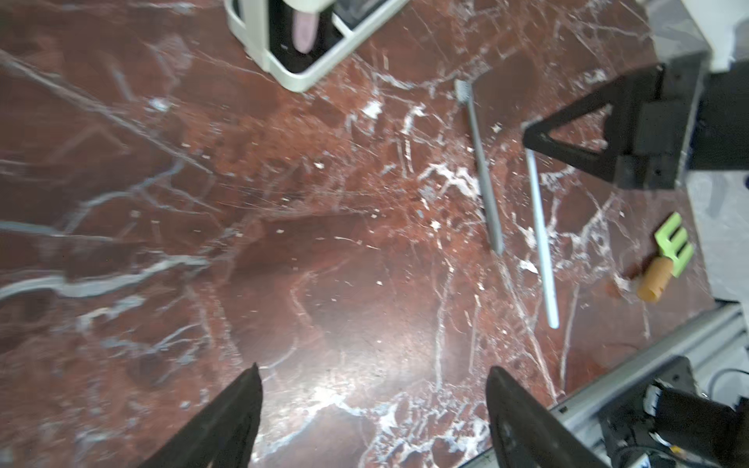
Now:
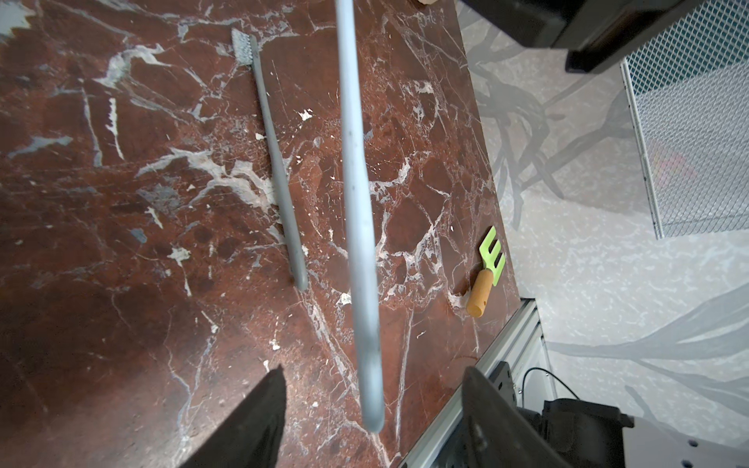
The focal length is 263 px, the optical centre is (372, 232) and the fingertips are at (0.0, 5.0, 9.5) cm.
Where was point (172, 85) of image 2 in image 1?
[428, 126]
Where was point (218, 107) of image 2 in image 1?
[449, 134]
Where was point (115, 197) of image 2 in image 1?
[410, 193]
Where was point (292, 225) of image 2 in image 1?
[493, 208]
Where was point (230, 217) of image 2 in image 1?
[456, 204]
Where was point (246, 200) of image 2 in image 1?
[464, 192]
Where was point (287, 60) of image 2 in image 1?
[485, 89]
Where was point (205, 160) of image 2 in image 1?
[444, 169]
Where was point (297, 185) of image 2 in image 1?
[492, 181]
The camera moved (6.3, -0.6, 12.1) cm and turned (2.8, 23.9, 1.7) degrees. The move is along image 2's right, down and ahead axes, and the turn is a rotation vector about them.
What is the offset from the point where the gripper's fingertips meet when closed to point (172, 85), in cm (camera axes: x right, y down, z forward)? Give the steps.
In image 1: (428, 126)
Lens distortion: small
Without the rotation = (428, 126) rotated by (-2.8, -23.9, -1.7) degrees = (314, 141)
Shift in x = 314 - 172 = 142 px
Pixels from centre = 314 - 372 = -58 px
Depth = (focal length * move right - pixels from centre * move ahead) / shift = (263 * 6.3 - (-58) * 12.1) / 142 = (1656.9 - (-701.8)) / 142 = 2358.7 / 142 = 16.6 cm
Right of the camera: about -12.7 cm
Down from the camera: about -8.7 cm
From the fingertips = (right, down, depth) - fingertips = (-12.7, -8.7, 16.6) - (0.0, 5.0, 9.5) = (-12.7, -13.7, 7.1) cm
If I closed now, would that point be between the fingertips? no
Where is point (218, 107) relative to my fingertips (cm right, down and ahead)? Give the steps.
In image 1: (449, 134)
Lens distortion: small
Without the rotation = (449, 134) rotated by (-2.8, -23.9, -1.7) degrees = (334, 151)
Shift in x = 334 - 218 = 116 px
Pixels from centre = 334 - 372 = -38 px
Depth = (focal length * move right - pixels from centre * move ahead) / shift = (263 * 6.3 - (-38) * 12.1) / 116 = (1656.9 - (-459.8)) / 116 = 2116.7 / 116 = 18.2 cm
Right of the camera: about -10.6 cm
Down from the camera: about -8.2 cm
From the fingertips = (right, down, depth) - fingertips = (-10.6, -8.2, 18.2) - (0.0, 5.0, 9.5) = (-10.6, -13.2, 8.7) cm
If I closed now, would that point be between the fingertips? no
